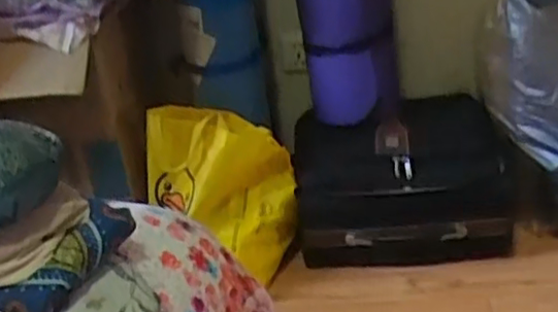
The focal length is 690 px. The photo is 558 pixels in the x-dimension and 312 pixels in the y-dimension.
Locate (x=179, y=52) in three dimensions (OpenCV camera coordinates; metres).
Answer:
(-0.214, -0.226, 1.479)

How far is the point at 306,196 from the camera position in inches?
56.29

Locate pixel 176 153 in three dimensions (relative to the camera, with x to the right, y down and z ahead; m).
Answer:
(-0.218, -0.004, 1.463)

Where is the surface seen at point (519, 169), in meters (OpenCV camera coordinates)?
(0.518, 0.029, 1.496)

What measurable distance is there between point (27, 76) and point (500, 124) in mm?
1005

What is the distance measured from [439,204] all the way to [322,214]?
0.239m

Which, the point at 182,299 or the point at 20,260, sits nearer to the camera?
the point at 20,260

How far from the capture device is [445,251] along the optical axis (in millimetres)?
1442

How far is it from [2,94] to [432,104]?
0.885m

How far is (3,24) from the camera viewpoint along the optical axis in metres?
1.319

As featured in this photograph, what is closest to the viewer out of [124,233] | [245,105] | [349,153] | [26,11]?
[124,233]

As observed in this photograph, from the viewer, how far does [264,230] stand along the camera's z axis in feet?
4.741

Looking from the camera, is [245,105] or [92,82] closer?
[92,82]

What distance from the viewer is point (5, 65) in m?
1.304

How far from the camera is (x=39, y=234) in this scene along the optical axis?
65.0 centimetres

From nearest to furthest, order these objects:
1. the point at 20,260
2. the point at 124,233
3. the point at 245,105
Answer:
the point at 20,260
the point at 124,233
the point at 245,105

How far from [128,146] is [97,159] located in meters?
0.072

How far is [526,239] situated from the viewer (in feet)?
4.932

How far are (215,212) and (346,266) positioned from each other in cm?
32.9

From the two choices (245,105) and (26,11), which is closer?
(26,11)

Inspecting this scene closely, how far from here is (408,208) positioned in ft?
4.591

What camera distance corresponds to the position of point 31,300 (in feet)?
2.065
